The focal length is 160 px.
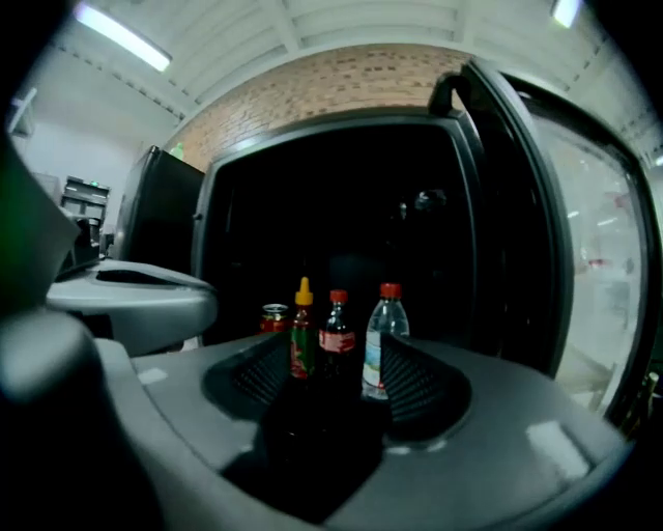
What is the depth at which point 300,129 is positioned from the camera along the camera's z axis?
0.153 metres

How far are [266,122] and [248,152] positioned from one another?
2.677 ft

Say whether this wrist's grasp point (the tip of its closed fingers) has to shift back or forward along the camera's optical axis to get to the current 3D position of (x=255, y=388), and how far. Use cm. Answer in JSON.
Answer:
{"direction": "back", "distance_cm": 5.2}

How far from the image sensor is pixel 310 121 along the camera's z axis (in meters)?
0.150

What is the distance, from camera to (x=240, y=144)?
0.594ft

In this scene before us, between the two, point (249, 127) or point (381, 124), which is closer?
point (381, 124)

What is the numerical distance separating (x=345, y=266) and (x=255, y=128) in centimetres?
93.4

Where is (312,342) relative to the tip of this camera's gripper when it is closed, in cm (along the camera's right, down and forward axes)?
(-2.8, 8.9, 14.1)

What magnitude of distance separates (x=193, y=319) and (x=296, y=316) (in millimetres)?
203

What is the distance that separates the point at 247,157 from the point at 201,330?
0.714ft

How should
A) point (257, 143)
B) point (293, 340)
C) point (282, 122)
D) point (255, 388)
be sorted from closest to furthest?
point (255, 388), point (257, 143), point (293, 340), point (282, 122)

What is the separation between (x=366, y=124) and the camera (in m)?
0.132

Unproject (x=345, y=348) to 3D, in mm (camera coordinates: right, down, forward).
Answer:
(19, 138, 222)

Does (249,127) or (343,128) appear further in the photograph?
(249,127)

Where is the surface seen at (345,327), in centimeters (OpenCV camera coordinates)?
(1.9, 10.4, 22.9)

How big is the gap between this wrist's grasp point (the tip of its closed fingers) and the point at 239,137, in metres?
1.129

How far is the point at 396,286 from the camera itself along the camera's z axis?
205mm

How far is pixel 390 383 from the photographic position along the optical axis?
75mm

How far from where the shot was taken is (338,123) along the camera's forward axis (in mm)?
140

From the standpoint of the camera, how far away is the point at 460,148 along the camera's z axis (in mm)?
106

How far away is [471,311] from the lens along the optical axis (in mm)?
100

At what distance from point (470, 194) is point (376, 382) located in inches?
9.58

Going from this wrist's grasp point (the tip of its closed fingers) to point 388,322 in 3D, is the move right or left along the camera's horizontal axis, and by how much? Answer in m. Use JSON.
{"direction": "right", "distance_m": 0.084}

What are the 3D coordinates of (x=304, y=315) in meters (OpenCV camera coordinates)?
(-0.049, 0.095, 0.252)

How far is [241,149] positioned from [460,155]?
0.269 meters

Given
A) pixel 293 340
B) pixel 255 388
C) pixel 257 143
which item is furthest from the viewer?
pixel 293 340

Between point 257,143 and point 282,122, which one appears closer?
point 257,143
